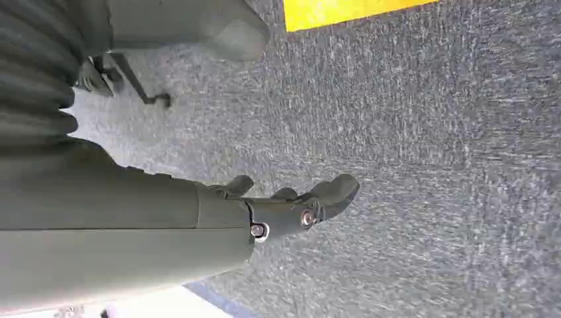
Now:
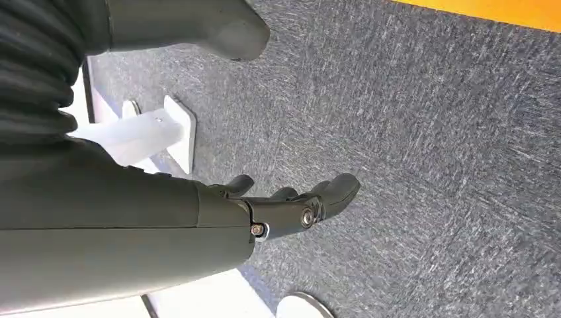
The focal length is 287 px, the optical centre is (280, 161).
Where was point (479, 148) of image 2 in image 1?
[463, 113]
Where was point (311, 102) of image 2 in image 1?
[291, 140]
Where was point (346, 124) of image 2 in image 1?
[332, 146]
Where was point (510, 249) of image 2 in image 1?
[544, 193]
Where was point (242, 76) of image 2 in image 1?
[217, 146]
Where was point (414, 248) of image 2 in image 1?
[453, 236]
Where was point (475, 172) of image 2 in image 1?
[472, 135]
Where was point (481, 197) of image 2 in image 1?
[489, 156]
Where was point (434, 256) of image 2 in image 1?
[477, 235]
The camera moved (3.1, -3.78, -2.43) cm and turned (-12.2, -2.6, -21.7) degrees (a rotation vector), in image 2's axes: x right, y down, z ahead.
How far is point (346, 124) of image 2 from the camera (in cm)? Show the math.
In image 1: (332, 146)
Lens distortion: small
Corrected for the turn = (332, 146) rotated by (12.2, 2.6, 21.7) degrees = (361, 108)
Parallax in y = 108 - 124 = -16 px
Pixels from centre = 108 - 161 = -53 px
Depth = (focal length · move down - pixels from centre · move ahead) / parallax = (287 · (-3.78) - (-53) · (-2.43)) / (-16) = (-1084.86 - 128.79) / (-16) = -1213.65 / (-16) = 75.9 cm
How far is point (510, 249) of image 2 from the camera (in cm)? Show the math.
In image 1: (544, 193)
Lens distortion: small
Corrected for the turn = (544, 193) rotated by (12.2, 2.6, 21.7) degrees = (538, 232)
Parallax in x = 538 - 510 = 28 px
Pixels from centre = 538 - 280 = 258 px
Depth = (focal length · move right - pixels from centre · move ahead) / parallax = (287 · 3.1 - 258 · (-2.43)) / 28 = (889.7 - (-626.94)) / 28 = 1516.64 / 28 = 54.2 cm
